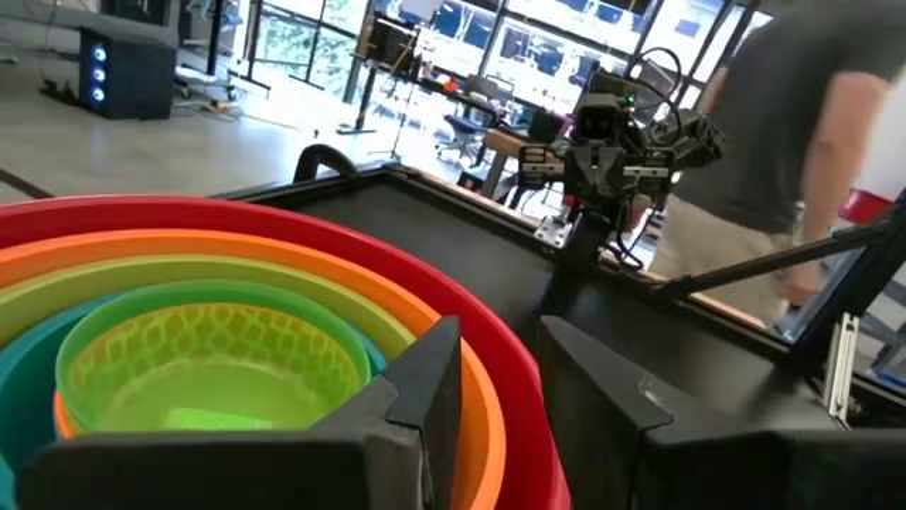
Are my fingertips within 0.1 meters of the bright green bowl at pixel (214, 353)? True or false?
false
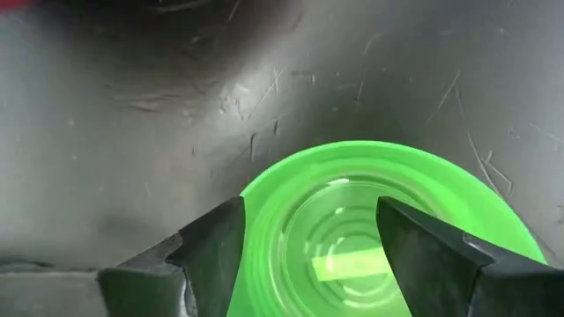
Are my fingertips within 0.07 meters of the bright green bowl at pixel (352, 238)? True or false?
true
